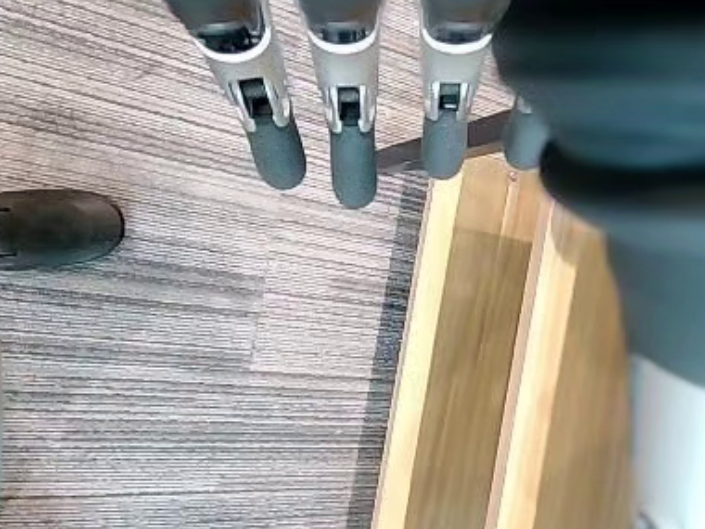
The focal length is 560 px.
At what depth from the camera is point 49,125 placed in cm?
46.8

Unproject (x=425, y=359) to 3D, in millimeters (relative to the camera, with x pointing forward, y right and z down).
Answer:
(510, 68, 87)

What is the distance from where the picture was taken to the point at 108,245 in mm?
479

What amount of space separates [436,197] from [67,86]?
323 millimetres

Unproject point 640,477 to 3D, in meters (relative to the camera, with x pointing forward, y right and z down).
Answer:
(0.068, 0.036, 0.027)

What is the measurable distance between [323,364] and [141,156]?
263mm

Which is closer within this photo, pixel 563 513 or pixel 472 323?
pixel 563 513

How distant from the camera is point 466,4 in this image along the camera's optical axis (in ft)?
0.230

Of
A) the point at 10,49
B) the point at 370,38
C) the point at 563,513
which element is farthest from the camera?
the point at 10,49

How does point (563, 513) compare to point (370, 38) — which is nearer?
point (370, 38)

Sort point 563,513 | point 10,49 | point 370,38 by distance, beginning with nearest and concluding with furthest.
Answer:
point 370,38 < point 563,513 < point 10,49

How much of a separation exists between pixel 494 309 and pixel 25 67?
0.447 meters

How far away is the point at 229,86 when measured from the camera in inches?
5.13

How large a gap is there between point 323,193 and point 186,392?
23.3 centimetres

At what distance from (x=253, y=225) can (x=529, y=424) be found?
0.316 metres

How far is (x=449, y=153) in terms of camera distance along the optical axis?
0.569 ft

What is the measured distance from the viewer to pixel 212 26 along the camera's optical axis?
3.78 inches

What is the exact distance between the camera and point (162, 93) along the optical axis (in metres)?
0.498

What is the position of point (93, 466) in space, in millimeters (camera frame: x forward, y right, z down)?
(501, -230, 180)

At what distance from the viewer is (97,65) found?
478 millimetres

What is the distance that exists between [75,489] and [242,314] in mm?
208

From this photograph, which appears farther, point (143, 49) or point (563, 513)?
point (143, 49)

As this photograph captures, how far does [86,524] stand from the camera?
0.502 m
